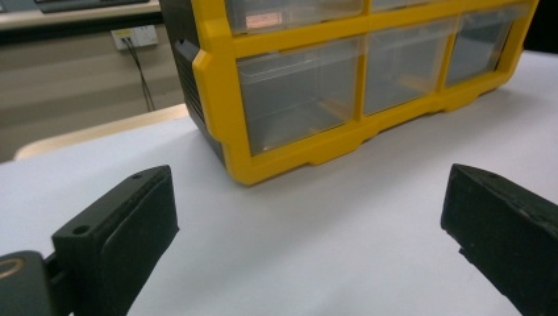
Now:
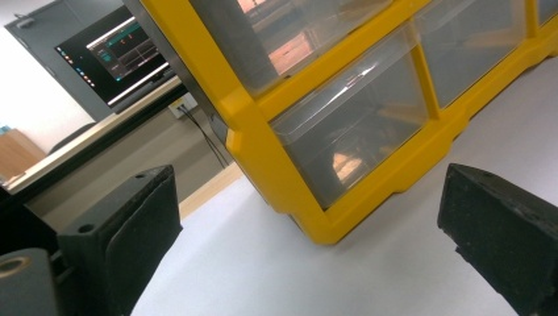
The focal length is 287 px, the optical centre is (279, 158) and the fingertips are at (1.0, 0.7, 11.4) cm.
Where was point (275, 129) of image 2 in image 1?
[238, 67]
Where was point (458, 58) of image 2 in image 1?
[389, 88]
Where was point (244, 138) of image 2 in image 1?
[212, 61]
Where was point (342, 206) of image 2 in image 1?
[266, 157]
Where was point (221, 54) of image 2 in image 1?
out of view
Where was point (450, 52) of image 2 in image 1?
[386, 81]
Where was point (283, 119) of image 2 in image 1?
[248, 62]
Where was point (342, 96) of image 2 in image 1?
[298, 66]
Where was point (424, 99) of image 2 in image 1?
[354, 103]
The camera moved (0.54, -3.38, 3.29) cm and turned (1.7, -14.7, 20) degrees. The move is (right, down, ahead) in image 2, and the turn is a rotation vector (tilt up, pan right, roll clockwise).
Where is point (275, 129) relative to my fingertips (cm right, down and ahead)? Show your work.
In image 1: (238, 67)
Lens distortion: small
Without the rotation = (238, 67) rotated by (-1.7, 14.7, -20) degrees = (284, 84)
Parallax in y = 84 - 129 = -45 px
Pixels from centre = 84 - 158 = -74 px
Depth = (focal length * move down - pixels from centre * move ahead) / parallax = (287 * (-3.38) - (-74) * 3.29) / (-45) = (-970.06 - (-243.46)) / (-45) = -726.6 / (-45) = 16.1 cm
Right of the camera = (x - centre x) * depth / focal length = (275 - 279) * 16.1 / 287 = -0.2 cm
Down from the camera = (y - centre y) * depth / focal length = (129 - 158) * 16.1 / 287 = -1.6 cm
Offset = (right, down, depth) - fingertips = (-0.2, -1.6, 16.1) - (1.0, 0.7, 11.4) = (-1.2, -2.3, 4.7) cm
Between the fingers? no
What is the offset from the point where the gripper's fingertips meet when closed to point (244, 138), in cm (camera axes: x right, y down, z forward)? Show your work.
In image 1: (212, 61)
Lens distortion: small
Without the rotation = (212, 61) rotated by (-1.7, 14.7, -20) degrees = (259, 89)
Parallax in y = 89 - 138 = -49 px
Pixels from centre = 89 - 158 = -69 px
Depth = (focal length * move down - pixels from centre * move ahead) / parallax = (287 * (-3.38) - (-69) * 3.29) / (-49) = (-970.06 - (-227.01)) / (-49) = -743.05 / (-49) = 15.2 cm
Right of the camera = (x - centre x) * depth / focal length = (244 - 279) * 15.2 / 287 = -1.9 cm
Down from the camera = (y - centre y) * depth / focal length = (138 - 158) * 15.2 / 287 = -1.1 cm
Offset = (right, down, depth) - fingertips = (-1.9, -1.1, 15.2) - (1.0, 0.7, 11.4) = (-2.9, -1.8, 3.8) cm
Between the fingers? no
